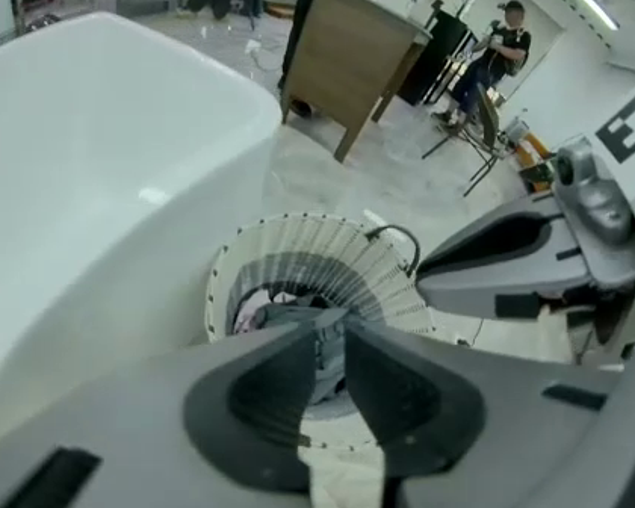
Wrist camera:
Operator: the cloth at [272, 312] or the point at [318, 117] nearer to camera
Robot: the cloth at [272, 312]
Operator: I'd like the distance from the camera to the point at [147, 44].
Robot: 0.256 metres
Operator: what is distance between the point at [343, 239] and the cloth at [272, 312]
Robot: 0.238 metres
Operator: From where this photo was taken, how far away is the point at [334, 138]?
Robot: 1.211 metres
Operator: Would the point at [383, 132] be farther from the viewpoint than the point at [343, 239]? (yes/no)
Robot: yes
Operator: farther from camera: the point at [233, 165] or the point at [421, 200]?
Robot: the point at [421, 200]
